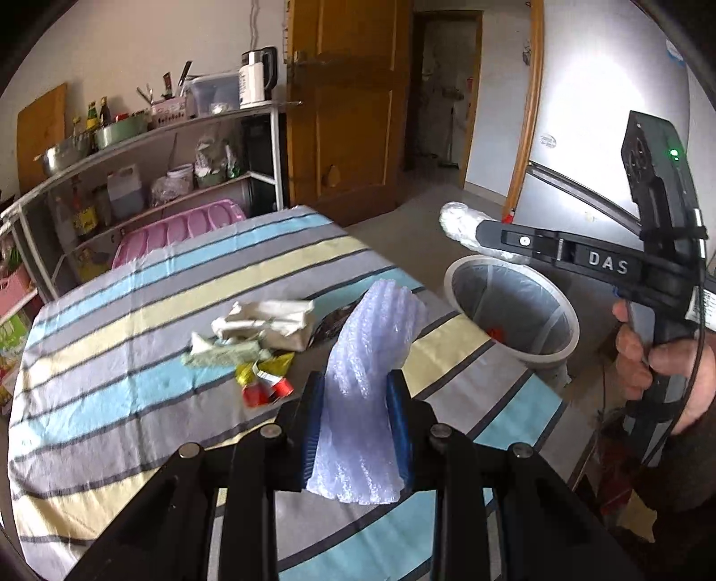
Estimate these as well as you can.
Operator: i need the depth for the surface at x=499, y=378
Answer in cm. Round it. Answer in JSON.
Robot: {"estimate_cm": 22}
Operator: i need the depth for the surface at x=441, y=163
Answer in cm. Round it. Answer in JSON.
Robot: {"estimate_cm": 306}
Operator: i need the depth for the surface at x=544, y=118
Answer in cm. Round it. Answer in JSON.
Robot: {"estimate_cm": 49}
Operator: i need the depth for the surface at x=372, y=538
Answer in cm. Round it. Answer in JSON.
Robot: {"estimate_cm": 12}
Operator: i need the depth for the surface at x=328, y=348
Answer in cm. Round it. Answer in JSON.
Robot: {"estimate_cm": 24}
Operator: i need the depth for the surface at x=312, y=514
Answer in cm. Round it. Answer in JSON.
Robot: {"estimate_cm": 14}
